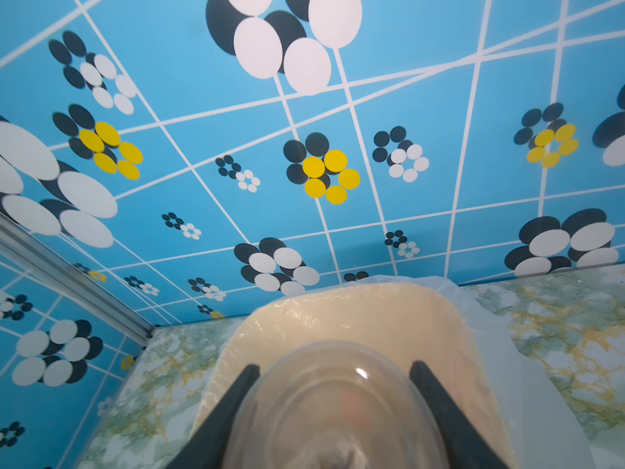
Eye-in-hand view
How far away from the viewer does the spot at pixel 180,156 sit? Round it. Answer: 40 centimeters
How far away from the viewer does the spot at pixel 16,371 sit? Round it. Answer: 53 centimeters
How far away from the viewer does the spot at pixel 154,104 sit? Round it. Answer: 35 centimeters
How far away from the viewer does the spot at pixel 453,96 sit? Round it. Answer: 30 centimeters
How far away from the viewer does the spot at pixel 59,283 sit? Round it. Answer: 59 centimeters
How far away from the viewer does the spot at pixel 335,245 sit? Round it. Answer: 48 centimeters
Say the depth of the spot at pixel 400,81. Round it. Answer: 30 centimeters
